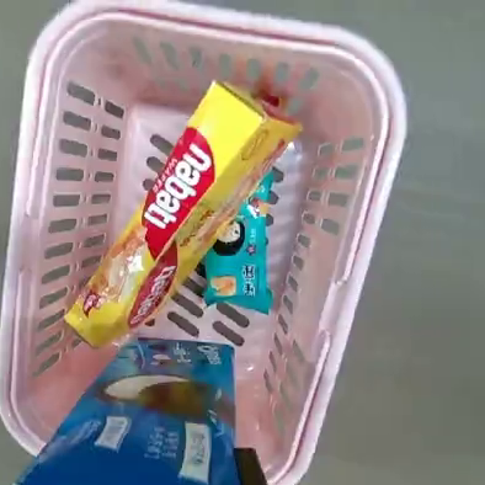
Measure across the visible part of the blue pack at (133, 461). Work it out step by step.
Real size ~ 5.6 cm
Edges: (29, 468), (232, 455)
Size in the image = sqrt((232 - 29)**2 + (468 - 455)**2) = 203 px
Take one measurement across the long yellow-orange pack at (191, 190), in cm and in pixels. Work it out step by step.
Real size ~ 19.6 cm
Edges: (81, 335), (259, 103)
Size in the image = sqrt((259 - 81)**2 + (335 - 103)**2) = 292 px
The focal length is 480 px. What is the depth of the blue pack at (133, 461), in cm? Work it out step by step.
Depth = focal length * real size / size in the image = 480 * 5.6 / 203 = 13.2 cm
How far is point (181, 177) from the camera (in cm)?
28.1
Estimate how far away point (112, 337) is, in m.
0.359
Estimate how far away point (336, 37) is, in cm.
22.9
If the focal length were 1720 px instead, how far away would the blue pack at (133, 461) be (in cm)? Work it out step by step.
Depth = focal length * real size / size in the image = 1720 * 5.6 / 203 = 47.4 cm
